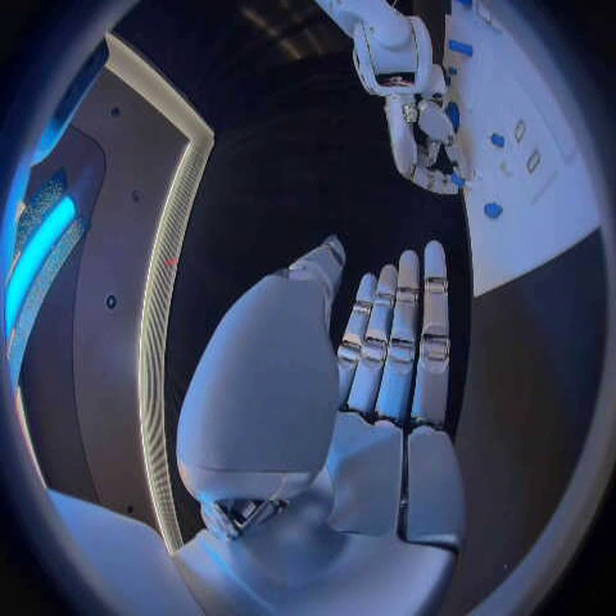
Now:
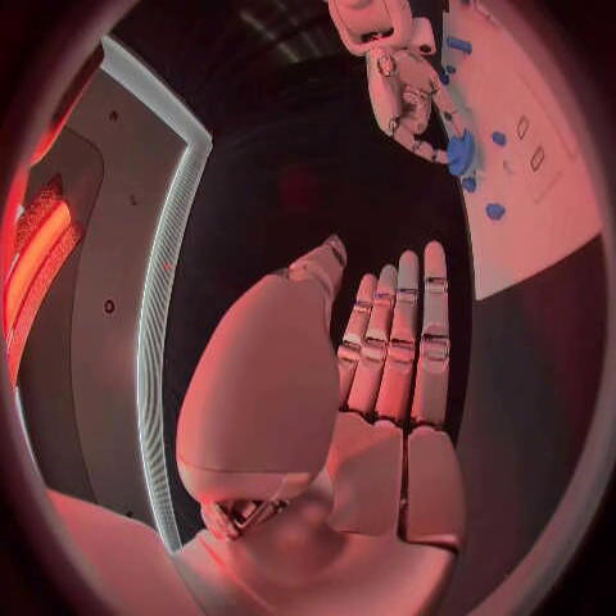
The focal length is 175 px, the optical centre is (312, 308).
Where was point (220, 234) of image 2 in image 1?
[221, 231]
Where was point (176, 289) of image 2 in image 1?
[177, 287]
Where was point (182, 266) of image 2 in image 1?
[184, 263]
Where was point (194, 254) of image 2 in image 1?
[195, 252]
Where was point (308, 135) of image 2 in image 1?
[309, 133]
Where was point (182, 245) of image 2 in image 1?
[184, 243]
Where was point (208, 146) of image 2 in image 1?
[210, 143]
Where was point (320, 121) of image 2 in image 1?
[321, 119]
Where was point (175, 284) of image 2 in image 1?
[176, 282]
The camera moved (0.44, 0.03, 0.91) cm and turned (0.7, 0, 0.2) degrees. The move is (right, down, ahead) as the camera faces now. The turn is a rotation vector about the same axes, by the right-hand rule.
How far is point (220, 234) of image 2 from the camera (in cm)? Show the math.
Match in image 1: (221, 231)
Lens distortion: too large to triangulate
Depth ≈ 99.2 cm
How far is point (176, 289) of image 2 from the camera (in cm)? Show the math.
Match in image 1: (177, 287)
Lens distortion: too large to triangulate
Depth ≈ 107.7 cm
